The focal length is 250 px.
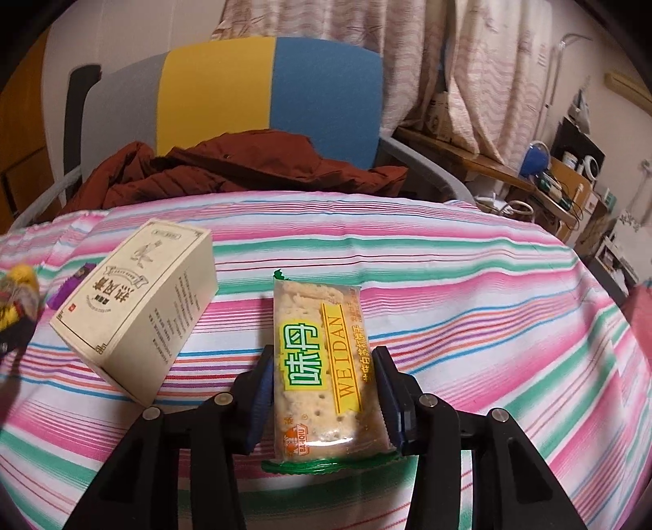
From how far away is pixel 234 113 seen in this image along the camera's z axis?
0.588m

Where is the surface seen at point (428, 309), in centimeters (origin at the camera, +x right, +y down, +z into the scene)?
(7.6, 1.8, 17.2)

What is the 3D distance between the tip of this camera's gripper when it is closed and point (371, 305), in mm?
54

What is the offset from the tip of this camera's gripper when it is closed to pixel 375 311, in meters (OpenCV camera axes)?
(0.033, -0.019, 0.036)

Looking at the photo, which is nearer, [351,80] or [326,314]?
[326,314]

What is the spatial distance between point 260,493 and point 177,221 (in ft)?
0.776

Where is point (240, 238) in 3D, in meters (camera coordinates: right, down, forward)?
(-0.072, -0.040, 0.204)

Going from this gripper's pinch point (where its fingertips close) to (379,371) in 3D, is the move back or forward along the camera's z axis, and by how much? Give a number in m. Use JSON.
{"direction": "back", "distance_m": 0.034}

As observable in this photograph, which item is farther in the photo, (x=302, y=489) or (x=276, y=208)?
(x=276, y=208)

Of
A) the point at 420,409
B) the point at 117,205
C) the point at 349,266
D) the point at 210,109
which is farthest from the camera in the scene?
the point at 210,109

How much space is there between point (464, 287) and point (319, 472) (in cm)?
18.3

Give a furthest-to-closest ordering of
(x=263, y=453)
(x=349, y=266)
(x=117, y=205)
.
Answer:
(x=117, y=205) → (x=349, y=266) → (x=263, y=453)

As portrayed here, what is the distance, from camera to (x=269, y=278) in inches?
6.86

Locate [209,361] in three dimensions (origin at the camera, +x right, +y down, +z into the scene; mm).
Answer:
(-63, 41, 123)

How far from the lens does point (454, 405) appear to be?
0.117 meters

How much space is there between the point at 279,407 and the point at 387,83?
104.8cm

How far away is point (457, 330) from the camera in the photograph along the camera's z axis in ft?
0.511

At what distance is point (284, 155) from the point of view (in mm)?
361

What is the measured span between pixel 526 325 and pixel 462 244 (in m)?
0.116

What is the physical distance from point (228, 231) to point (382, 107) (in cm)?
90.1

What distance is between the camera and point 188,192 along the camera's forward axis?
1.080 ft

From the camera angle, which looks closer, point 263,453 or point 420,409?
point 420,409

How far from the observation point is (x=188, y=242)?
119mm

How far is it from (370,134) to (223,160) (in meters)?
0.583

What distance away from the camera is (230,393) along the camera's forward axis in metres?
0.074

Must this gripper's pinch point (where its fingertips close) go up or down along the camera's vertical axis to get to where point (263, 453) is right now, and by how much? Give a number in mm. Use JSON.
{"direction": "down", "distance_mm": 39}

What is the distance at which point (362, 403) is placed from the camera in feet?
0.299
